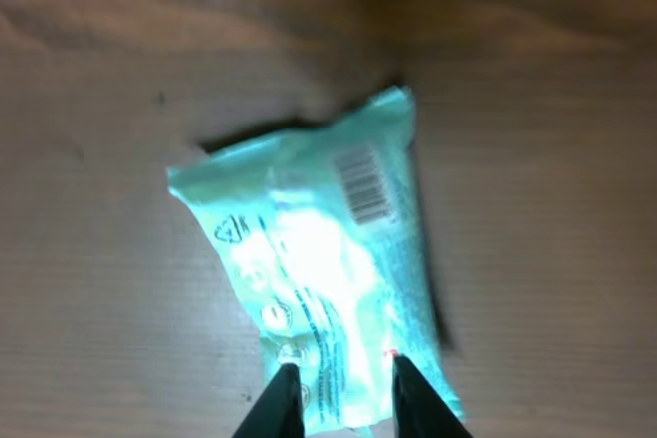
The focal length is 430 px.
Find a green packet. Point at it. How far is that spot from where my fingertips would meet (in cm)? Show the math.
Where the fingertips would meet: at (334, 396), depth ≈ 9.5 cm
Green packet: at (299, 199), depth ≈ 14.4 cm
Ahead = object depth - fingertip depth = 14.4 - 9.5 = 4.9 cm
Right of the fingertips ≈ -1.2 cm
Down from the fingertips ≈ -4.8 cm
Straight-line distance = sqrt(ahead^2 + right^2 + down^2) = sqrt(4.9^2 + (-1.2)^2 + (-4.8)^2) = 7.0 cm
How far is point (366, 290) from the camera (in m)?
0.15
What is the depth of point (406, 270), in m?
0.16
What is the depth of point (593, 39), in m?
0.15
